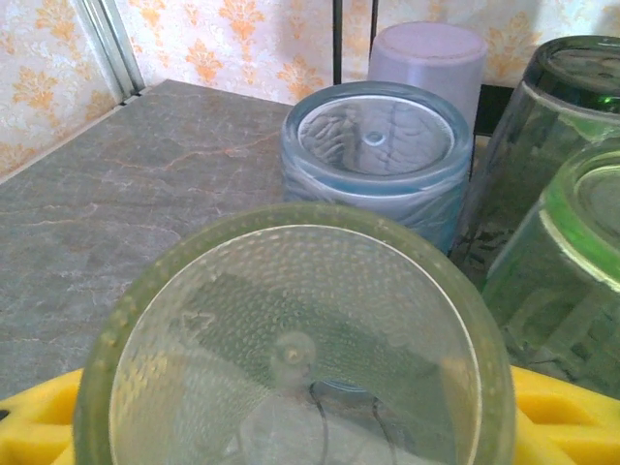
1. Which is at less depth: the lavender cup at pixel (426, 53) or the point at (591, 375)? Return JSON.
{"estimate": "point at (591, 375)"}
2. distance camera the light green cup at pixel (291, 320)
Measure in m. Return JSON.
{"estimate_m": 0.076}
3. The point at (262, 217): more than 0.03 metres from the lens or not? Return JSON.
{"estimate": true}
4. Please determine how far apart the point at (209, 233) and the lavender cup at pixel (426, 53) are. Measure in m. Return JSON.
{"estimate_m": 0.173}
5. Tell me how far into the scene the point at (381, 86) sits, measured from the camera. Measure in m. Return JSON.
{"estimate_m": 0.149}
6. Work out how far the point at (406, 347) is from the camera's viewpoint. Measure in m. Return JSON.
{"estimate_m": 0.071}
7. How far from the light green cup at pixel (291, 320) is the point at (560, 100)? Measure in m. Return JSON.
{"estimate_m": 0.143}
